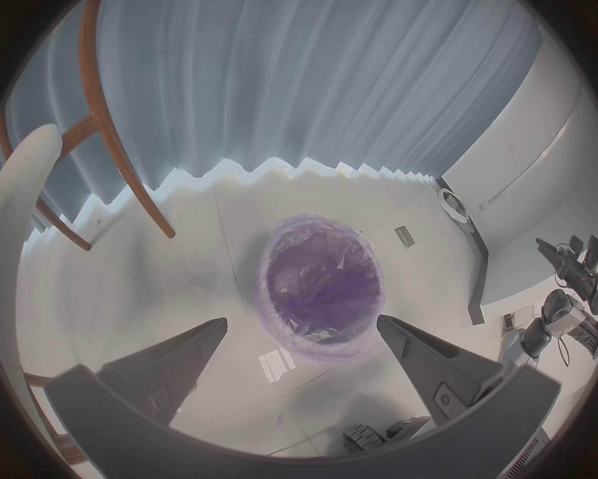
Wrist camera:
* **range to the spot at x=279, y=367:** 14 inches
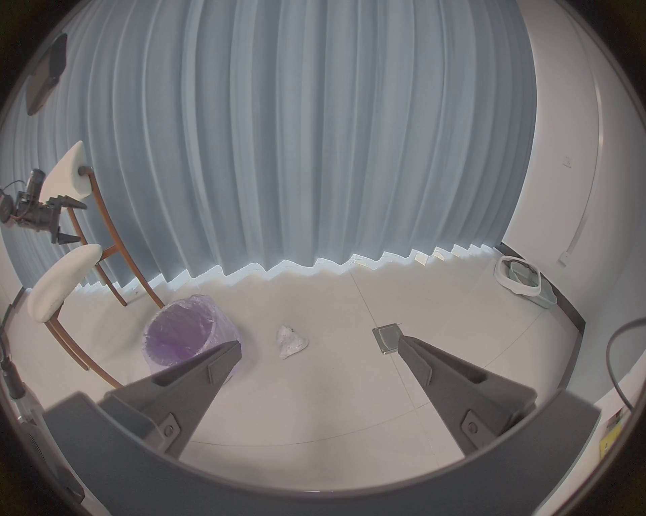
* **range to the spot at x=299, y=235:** 33 inches
